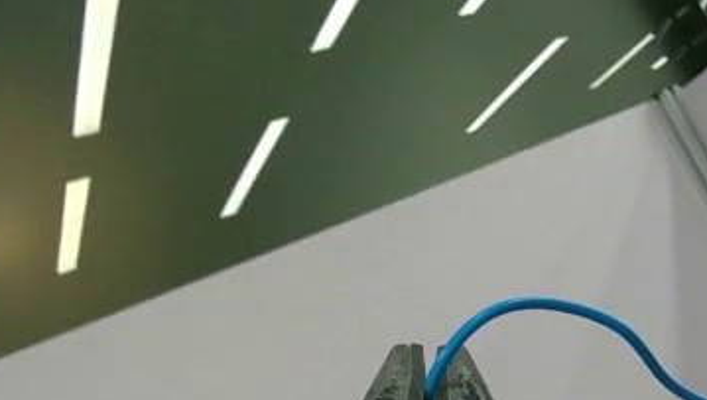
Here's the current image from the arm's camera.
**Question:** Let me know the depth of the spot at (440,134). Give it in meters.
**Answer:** 3.105 m

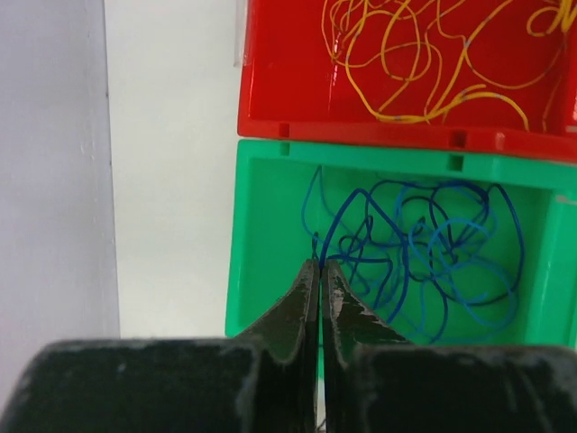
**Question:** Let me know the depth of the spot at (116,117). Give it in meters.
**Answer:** 0.444 m

